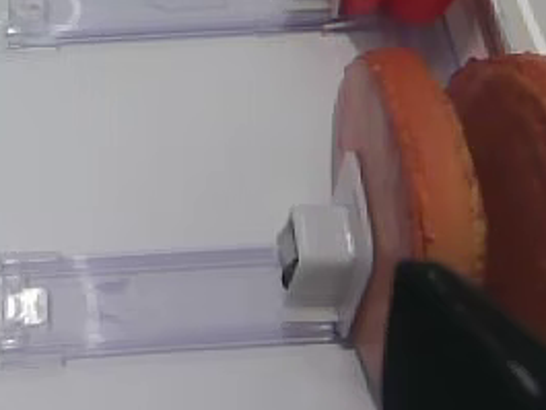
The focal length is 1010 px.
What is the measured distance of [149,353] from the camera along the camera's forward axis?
330 millimetres

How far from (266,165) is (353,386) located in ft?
0.27

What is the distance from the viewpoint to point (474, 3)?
390mm

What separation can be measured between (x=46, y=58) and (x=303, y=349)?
0.15 meters

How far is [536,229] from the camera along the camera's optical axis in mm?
272

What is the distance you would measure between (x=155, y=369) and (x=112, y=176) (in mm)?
71

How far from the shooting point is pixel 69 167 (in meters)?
0.36

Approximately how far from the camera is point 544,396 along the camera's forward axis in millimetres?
92

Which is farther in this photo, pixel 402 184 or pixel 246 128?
pixel 246 128

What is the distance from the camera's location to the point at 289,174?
36.6 centimetres

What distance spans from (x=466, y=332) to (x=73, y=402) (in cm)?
23.8

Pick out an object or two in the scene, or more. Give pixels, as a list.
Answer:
- bun halves [489,207]

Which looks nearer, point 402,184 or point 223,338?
point 402,184

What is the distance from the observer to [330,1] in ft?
1.28

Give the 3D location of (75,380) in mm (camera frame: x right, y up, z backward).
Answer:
(-62, -55, -324)

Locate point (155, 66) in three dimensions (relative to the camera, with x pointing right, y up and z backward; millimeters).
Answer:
(-45, 52, -383)

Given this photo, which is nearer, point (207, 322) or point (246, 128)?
point (207, 322)

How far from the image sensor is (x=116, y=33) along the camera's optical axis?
1.275ft
